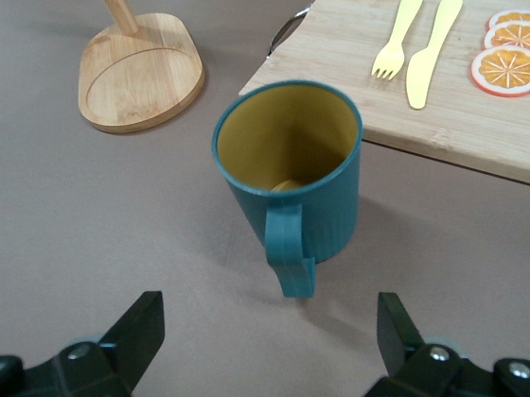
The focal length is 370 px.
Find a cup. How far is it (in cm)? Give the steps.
Position in the image: (287, 140)
Endpoints: (261, 87), (343, 246)
Apparent span = √((343 - 261)² + (246 - 87)²) = 179 px
True span ≈ 11.6 cm
Depth = focal length × true span / apparent span = 370 × 11.6 / 179 = 24.0 cm
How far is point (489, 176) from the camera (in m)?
0.28
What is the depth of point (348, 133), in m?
0.22
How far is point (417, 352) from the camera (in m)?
0.11
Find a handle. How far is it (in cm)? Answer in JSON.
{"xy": [295, 270], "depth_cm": 18.8}
